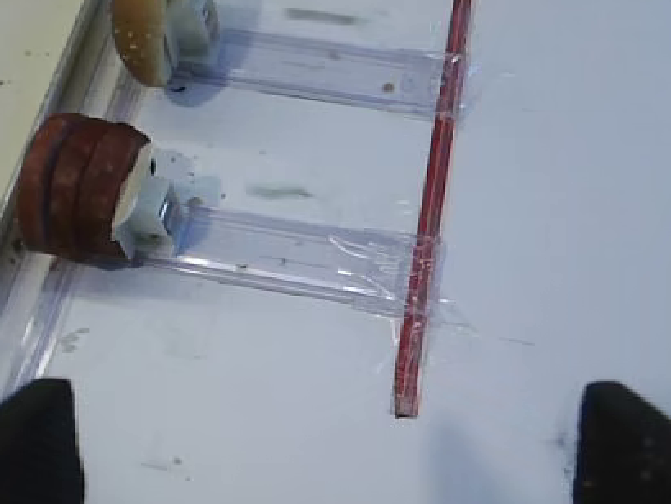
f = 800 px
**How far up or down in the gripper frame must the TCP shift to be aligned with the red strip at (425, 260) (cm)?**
down: 8.4 cm

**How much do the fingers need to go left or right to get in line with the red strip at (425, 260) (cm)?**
right: 4.8 cm

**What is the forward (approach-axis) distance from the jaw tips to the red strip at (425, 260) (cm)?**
24.8 cm

